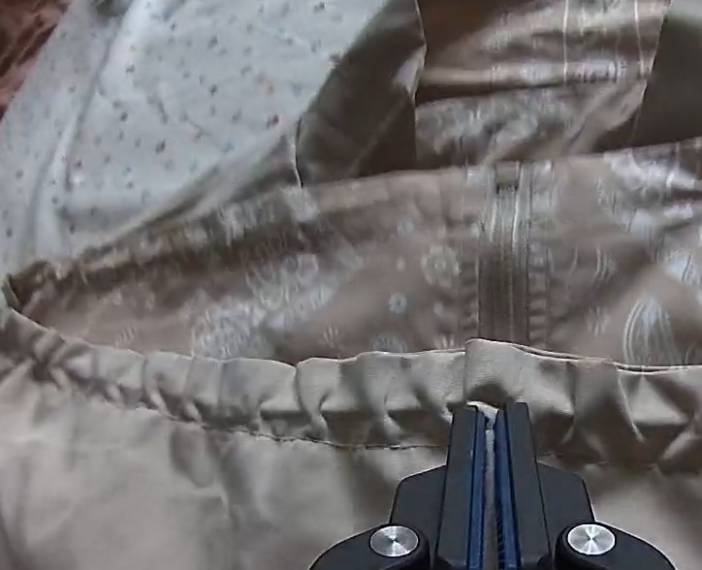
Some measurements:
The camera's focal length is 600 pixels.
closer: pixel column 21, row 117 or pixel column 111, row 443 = pixel column 111, row 443
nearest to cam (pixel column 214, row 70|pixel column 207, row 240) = pixel column 207, row 240
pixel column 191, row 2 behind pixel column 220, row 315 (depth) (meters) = 0.180
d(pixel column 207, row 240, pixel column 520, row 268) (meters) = 0.124
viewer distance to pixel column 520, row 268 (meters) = 0.160
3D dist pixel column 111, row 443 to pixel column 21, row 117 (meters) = 0.370
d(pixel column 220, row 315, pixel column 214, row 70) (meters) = 0.180
